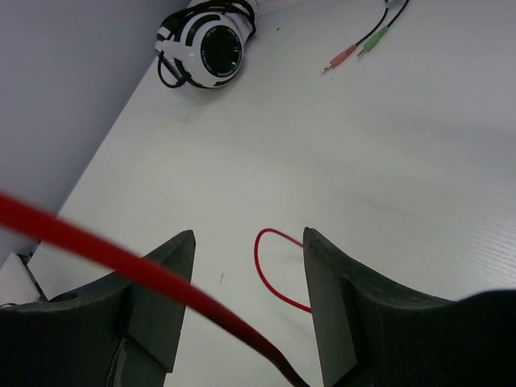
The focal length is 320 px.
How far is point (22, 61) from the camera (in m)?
0.557
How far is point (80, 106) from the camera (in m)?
0.641
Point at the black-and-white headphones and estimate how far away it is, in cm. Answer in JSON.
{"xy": [201, 39], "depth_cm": 40.7}
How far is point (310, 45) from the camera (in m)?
0.418
